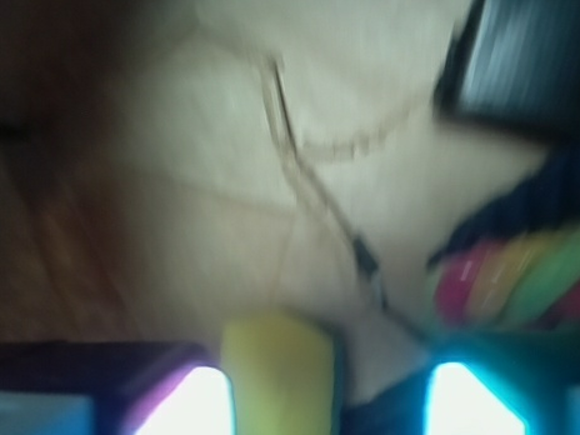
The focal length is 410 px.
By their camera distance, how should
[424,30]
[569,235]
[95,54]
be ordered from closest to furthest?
[569,235], [424,30], [95,54]

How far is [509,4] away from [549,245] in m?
0.060

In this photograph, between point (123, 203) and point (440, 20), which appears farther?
point (123, 203)

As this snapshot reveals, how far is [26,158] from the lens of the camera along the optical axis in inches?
5.95

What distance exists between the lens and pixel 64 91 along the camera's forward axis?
0.151 m

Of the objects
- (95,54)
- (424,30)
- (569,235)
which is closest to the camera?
(569,235)

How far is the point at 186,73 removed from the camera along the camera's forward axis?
144 millimetres

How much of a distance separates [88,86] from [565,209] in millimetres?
158

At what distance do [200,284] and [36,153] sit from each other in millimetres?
79

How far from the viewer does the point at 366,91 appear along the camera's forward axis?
0.127m

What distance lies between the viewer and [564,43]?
9.1 cm

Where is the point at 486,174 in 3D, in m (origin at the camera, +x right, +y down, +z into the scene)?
(0.059, -0.013, 0.119)

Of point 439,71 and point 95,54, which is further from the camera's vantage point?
point 95,54

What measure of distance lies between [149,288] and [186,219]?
0.032 m

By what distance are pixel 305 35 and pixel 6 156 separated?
10.8cm

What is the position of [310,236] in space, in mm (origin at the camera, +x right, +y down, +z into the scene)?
(7, 7, 139)

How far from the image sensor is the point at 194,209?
0.150 metres

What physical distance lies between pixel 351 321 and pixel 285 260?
0.101 feet

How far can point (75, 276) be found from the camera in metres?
0.156

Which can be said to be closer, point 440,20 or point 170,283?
point 440,20

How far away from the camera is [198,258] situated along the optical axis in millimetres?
152

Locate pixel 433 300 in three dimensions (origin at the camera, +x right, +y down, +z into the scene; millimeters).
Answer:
(45, 26, 128)

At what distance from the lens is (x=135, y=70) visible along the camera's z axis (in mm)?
148
